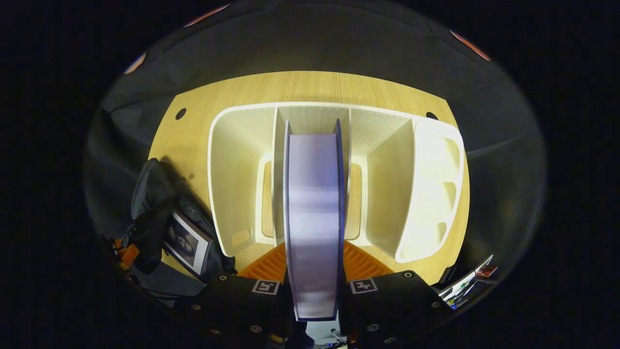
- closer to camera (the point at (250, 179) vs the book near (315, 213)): book near (315, 213)
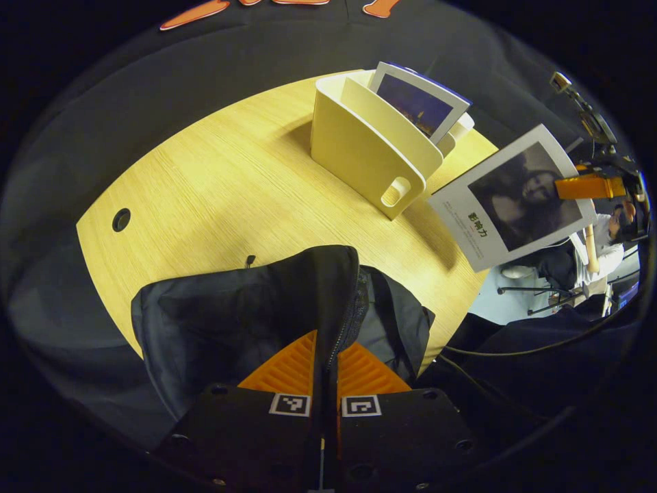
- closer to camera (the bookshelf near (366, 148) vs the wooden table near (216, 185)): bookshelf
